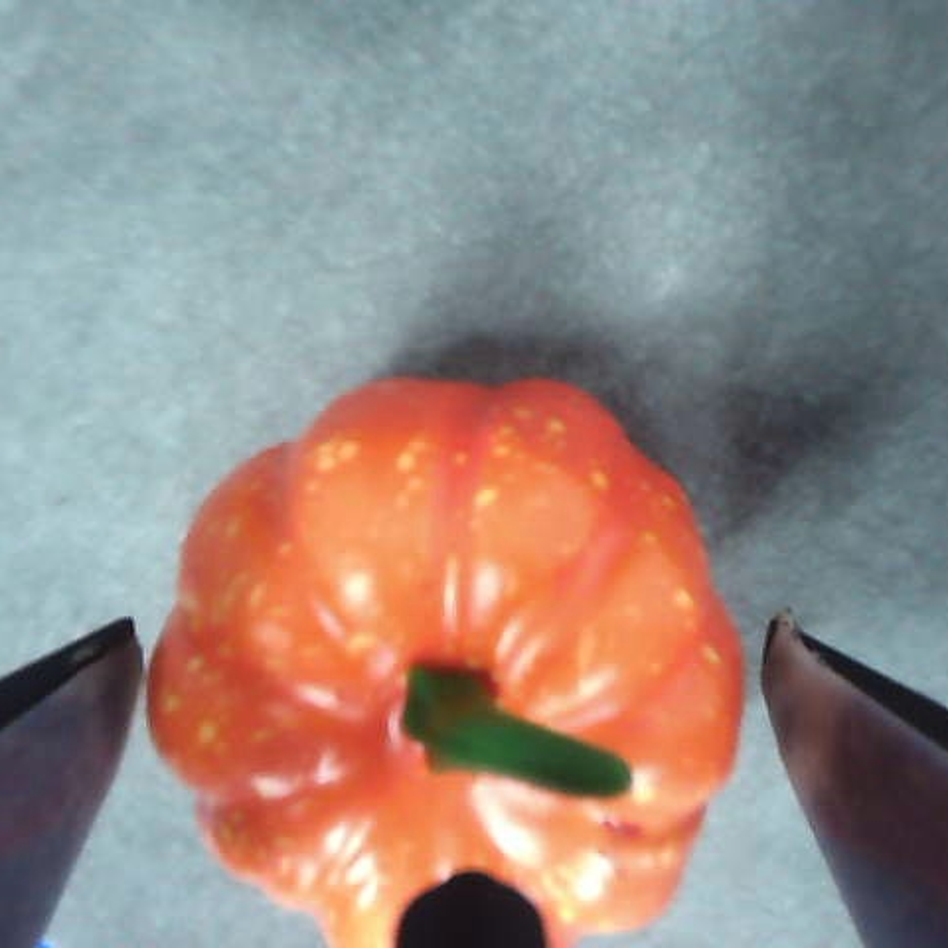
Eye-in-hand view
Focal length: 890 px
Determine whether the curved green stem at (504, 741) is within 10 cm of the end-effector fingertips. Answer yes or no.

Yes.

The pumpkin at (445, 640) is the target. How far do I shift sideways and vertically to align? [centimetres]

I'd say 0.1 cm left and 2.1 cm up.

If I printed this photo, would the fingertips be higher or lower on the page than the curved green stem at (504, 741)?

In the photo, the fingertips appear higher than the curved green stem at (504, 741).

